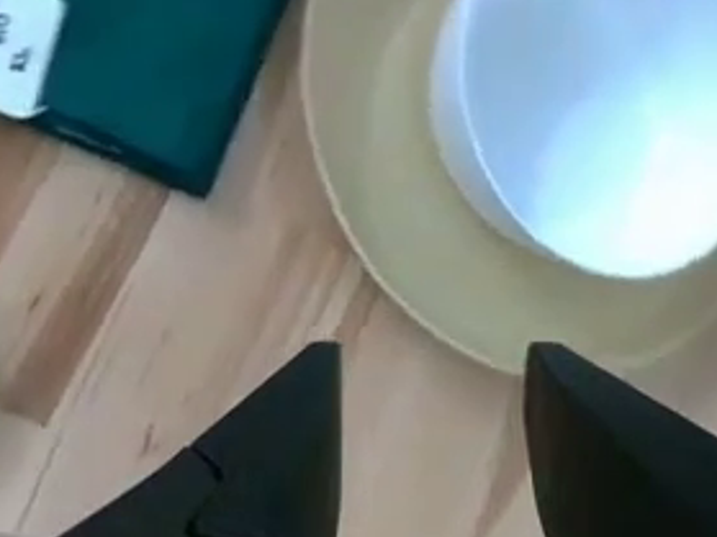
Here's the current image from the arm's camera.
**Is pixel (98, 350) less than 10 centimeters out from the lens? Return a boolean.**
False

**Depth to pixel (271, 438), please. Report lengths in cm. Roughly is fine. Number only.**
8

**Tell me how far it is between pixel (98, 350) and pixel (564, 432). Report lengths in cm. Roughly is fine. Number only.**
26

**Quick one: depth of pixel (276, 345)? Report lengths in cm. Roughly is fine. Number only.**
35

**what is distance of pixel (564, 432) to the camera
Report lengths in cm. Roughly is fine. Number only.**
9

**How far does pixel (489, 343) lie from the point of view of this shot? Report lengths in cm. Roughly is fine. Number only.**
36

